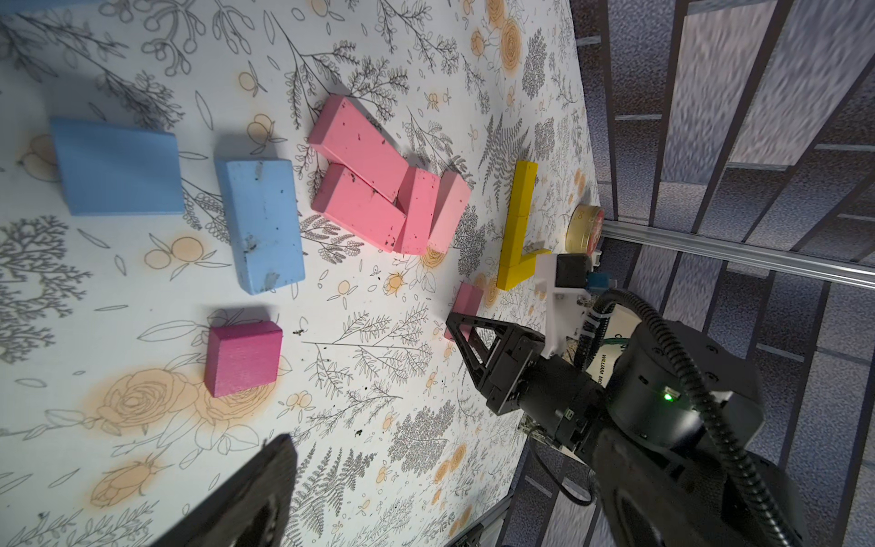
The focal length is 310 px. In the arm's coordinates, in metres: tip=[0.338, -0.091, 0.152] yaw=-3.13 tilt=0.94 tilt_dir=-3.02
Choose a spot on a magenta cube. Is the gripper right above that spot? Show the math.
Magenta cube: at (243, 358)
Going straight down, the gripper lands at: (248, 315)
Error right in the picture ≈ -0.011 m
Error up in the picture ≈ -0.014 m
Picture right, in the arm's axes = (cos(yaw), sin(yaw)) = (cos(-3.13), sin(-3.13)) = (-1.000, -0.012)
Picture up, in the arm's axes = (-sin(yaw), cos(yaw)) = (0.012, -1.000)
Move = error right × picture right + error up × picture up = -0.011 × (-1.000, -0.012) + (-0.014) × (0.012, -1.000) = (0.011, 0.014) m
Goal = tip + move = (0.338, -0.091) + (0.011, 0.014) = (0.349, -0.077) m
Distance to move = √(0.011² + 0.014²) = 0.018 m
Lined up (within 0.02 m)? 0.018 < 0.02, so yes
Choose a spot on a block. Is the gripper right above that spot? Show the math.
Block: at (468, 297)
Going straight down, the gripper lands at: (248, 315)
Error right in the picture ≈ 0.202 m
Error up in the picture ≈ -0.067 m, ignoring height (the point only appears above the landing spot because of the viewpoint)
Picture right, in the arm's axes = (cos(yaw), sin(yaw)) = (cos(-3.13), sin(-3.13)) = (-1.000, -0.012)
Picture up, in the arm's axes = (-sin(yaw), cos(yaw)) = (0.012, -1.000)
Move = error right × picture right + error up × picture up = 0.202 × (-1.000, -0.012) + (-0.067) × (0.012, -1.000) = (-0.203, 0.065) m
Goal = tip + move = (0.338, -0.091) + (-0.203, 0.065) = (0.135, -0.026) m
Distance to move = √((-0.203)² + 0.065²) = 0.213 m
Lined up (within 0.02 m)? 0.213 ≥ 0.02, so no
